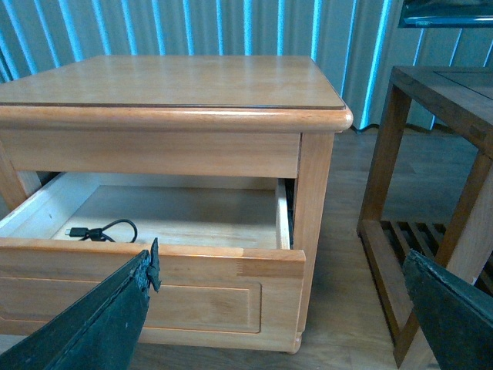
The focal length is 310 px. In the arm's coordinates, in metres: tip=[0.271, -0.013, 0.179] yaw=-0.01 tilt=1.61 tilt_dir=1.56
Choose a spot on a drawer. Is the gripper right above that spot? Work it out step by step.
Drawer: at (232, 265)
Spot straight below the gripper: below the image
Error right in the image ≈ -0.025 m
Error up in the image ≈ 0.134 m
Image right, in the arm's axes = (cos(yaw), sin(yaw)) = (cos(-0.01), sin(-0.01)) = (1.000, -0.010)
Image up, in the arm's axes = (-sin(yaw), cos(yaw)) = (0.010, 1.000)
Move = error right × image right + error up × image up = -0.025 × (1.000, -0.010) + 0.134 × (0.010, 1.000) = (-0.024, 0.134) m
New position = tip + move = (0.271, -0.013) + (-0.024, 0.134) = (0.247, 0.121) m
Length of the move = √((-0.024)² + 0.134²) = 0.136 m
Lined up (within 0.02 m)? 0.136 ≥ 0.02, so no
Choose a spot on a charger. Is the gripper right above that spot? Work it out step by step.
Charger: at (101, 230)
Spot straight below the gripper: below the image
Error right in the image ≈ -0.226 m
Error up in the image ≈ 0.284 m
Image right, in the arm's axes = (cos(yaw), sin(yaw)) = (cos(-0.01), sin(-0.01)) = (1.000, -0.010)
Image up, in the arm's axes = (-sin(yaw), cos(yaw)) = (0.010, 1.000)
Move = error right × image right + error up × image up = -0.226 × (1.000, -0.010) + 0.284 × (0.010, 1.000) = (-0.223, 0.286) m
New position = tip + move = (0.271, -0.013) + (-0.223, 0.286) = (0.048, 0.273) m
Length of the move = √((-0.223)² + 0.286²) = 0.363 m
Lined up (within 0.02 m)? 0.363 ≥ 0.02, so no
